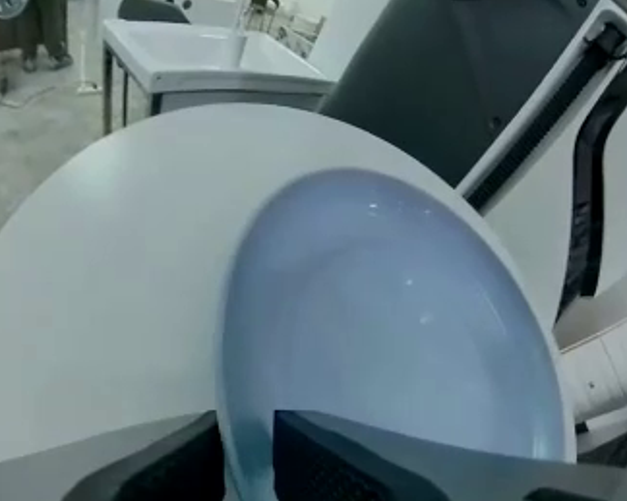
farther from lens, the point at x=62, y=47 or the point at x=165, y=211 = point at x=62, y=47
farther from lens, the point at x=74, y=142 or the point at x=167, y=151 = point at x=74, y=142
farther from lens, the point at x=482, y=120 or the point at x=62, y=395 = point at x=482, y=120
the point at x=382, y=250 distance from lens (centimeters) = 18.8
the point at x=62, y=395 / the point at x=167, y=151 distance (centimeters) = 15.5
